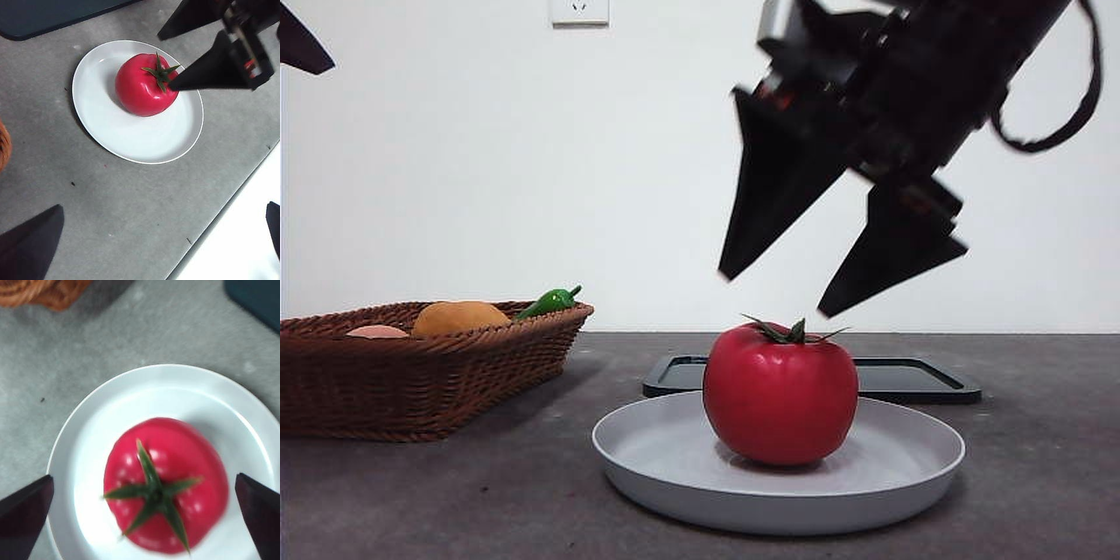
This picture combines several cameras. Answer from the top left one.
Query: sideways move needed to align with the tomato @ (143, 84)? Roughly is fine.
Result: left 0.03 m
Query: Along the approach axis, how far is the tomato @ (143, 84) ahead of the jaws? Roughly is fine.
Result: ~0.22 m
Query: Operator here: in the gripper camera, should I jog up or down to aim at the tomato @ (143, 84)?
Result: up
